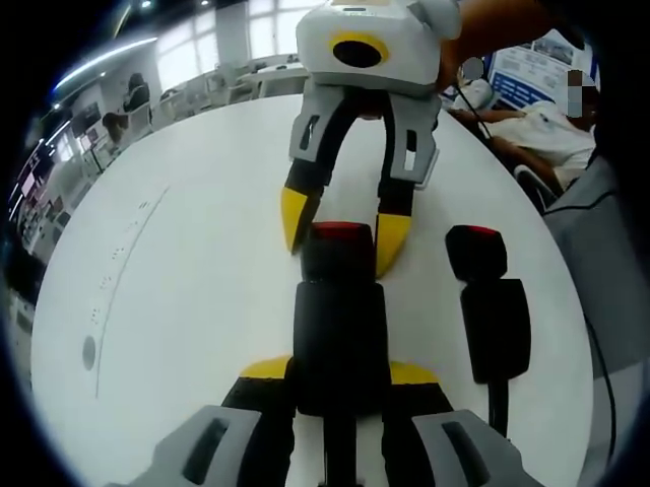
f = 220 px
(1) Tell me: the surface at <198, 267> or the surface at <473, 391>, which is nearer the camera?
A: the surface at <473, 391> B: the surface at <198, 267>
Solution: A
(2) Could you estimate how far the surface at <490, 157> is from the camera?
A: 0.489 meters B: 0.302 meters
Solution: B
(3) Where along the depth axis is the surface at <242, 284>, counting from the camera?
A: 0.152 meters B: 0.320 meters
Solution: A
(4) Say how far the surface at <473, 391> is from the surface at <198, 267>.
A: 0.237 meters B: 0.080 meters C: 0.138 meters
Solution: A
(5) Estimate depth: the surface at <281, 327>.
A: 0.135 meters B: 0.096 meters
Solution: A
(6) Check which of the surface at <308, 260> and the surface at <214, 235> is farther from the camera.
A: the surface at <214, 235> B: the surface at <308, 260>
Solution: A
